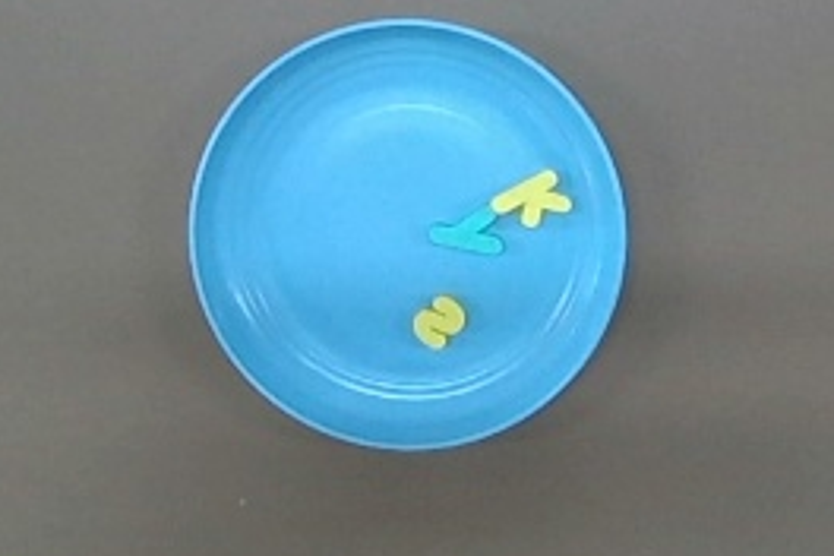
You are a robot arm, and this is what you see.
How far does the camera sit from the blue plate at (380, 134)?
Somewhere near 56.6 centimetres.

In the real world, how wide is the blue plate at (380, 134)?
My estimate is 19.6 centimetres.

